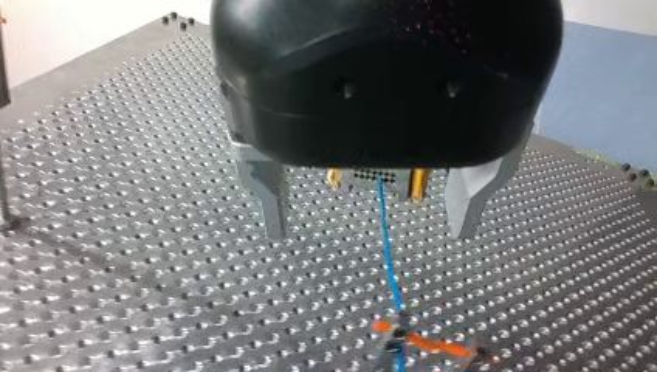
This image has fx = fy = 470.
Which is the closer of the two, the point at [39, 87] or the point at [123, 205]?
The point at [123, 205], it seems.
Which is the closer of the two, the point at [422, 39] or the point at [290, 299]?
The point at [422, 39], it seems.
Which is the closer of the two, the point at [101, 188] or the point at [183, 338]?
The point at [183, 338], it seems.
What's the distance from my viewpoint to the point at [20, 247]?
Approximately 346 mm.
How far apart, point to point, are the point at [101, 188] and the point at [20, 247]?
Approximately 88 mm.
So how far is the point at [39, 87] from the point at [183, 338]?
Straight line: 362 mm.
how far apart the point at [123, 205] and the point at [422, 39]
The distance is about 391 mm.
